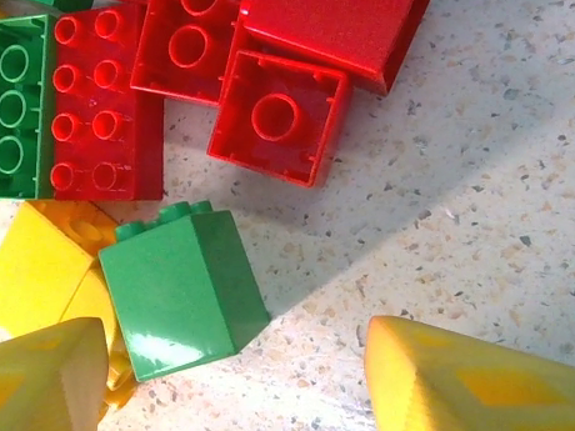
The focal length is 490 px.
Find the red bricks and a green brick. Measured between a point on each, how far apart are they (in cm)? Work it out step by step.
Red bricks: pixel (276, 113), depth: about 13.6 cm
Green brick: pixel (183, 289), depth: about 13.0 cm
Difference in the image plane: about 5.4 cm
Depth difference = 13.6 - 13.0 = 0.6 cm
Straight-line distance = sqrt(difference in the image plane^2 + depth difference^2) = sqrt(5.4^2 + 0.6^2) = 5.4 cm
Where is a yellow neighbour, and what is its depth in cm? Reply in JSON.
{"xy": [39, 262], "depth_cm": 14.8}
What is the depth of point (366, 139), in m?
0.146
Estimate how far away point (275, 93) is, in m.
0.138
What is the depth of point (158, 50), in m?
0.151
